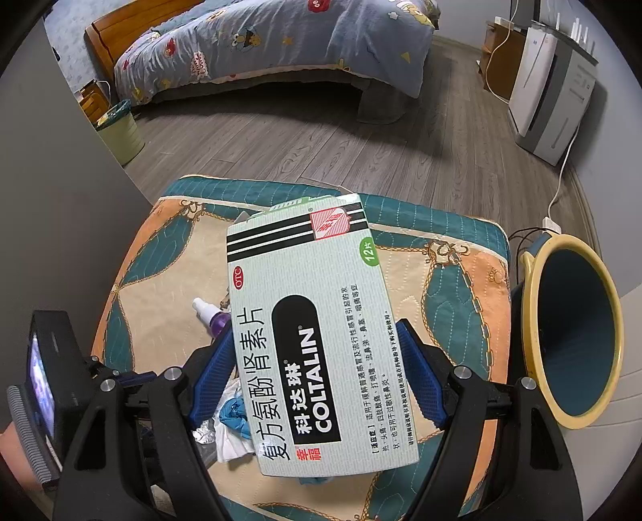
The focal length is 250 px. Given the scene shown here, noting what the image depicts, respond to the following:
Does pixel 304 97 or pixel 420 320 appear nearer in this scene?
pixel 420 320

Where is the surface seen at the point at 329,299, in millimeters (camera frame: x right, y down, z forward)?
(5, 15, 100)

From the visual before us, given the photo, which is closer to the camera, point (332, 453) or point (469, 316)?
point (332, 453)

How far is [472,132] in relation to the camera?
730 mm

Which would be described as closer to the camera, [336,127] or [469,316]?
[469,316]

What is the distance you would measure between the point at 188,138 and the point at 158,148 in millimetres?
180

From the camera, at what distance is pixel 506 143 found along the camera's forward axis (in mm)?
702

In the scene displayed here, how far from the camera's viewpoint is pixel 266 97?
3.048ft

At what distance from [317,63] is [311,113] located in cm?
22.5

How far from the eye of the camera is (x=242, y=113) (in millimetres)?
884

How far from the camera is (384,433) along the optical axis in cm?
7.7

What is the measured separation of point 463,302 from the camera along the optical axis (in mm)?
216

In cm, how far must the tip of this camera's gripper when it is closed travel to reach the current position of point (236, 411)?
11.8

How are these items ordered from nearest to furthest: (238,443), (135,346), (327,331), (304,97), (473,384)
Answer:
(473,384) < (327,331) < (238,443) < (135,346) < (304,97)

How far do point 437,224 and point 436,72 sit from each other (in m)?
1.51

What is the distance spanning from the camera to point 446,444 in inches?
1.74

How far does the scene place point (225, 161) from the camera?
73.3 cm

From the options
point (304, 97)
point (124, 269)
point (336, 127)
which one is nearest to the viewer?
point (124, 269)

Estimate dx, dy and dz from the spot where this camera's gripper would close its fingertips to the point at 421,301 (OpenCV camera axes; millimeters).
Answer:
(100, 2, 97)

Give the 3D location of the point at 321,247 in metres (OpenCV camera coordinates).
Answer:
(0.002, -0.006, 0.108)

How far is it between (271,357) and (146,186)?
980mm

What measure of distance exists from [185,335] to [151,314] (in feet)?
0.21

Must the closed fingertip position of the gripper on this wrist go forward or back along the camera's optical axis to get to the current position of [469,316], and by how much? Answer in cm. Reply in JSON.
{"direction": "forward", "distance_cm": 8.0}

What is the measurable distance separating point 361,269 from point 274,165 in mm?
673

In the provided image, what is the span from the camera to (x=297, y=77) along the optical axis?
710 millimetres

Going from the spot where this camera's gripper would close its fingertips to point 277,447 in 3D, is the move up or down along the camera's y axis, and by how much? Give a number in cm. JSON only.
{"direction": "down", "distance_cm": 4.2}

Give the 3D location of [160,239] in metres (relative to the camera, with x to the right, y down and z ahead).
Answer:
(-0.225, -0.032, 0.301)
